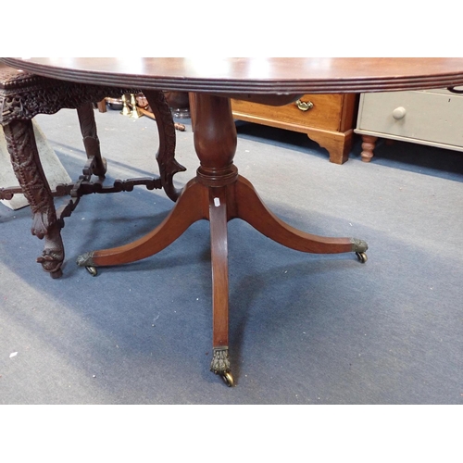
Prompt: camera to the cabinet drawer at (295,115) distance pls
(Unit: m) Digits only.
Response: 2.89

Prompt: Which of the quadruped table base at (218,210) or the mahogany chest of drawers is the shorter distance from the camera?
Response: quadruped table base

Prompt: For this image, is the spot at (301,396) less than 2 m away from the camera?
Response: yes

Prompt: the brass paw foot at (222,365) further than 0.7 m from cam
Response: yes

Prompt: Along the viewing direction, how far away is the spot at (67,397) in m? Digits only.
Response: 1.64

Prompt: How far away from the viewer does the spot at (217,202) sit in m? Digits only.
Response: 1.83

